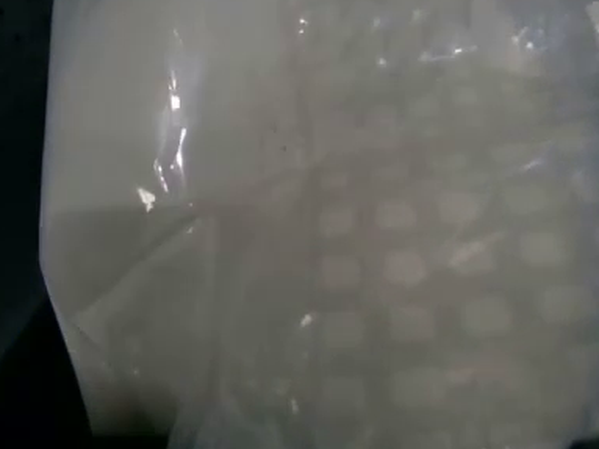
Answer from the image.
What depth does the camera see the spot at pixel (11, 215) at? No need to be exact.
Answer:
38 cm
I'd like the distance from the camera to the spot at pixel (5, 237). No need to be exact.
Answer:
37 cm
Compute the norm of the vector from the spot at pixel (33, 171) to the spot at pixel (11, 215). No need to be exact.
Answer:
4 cm
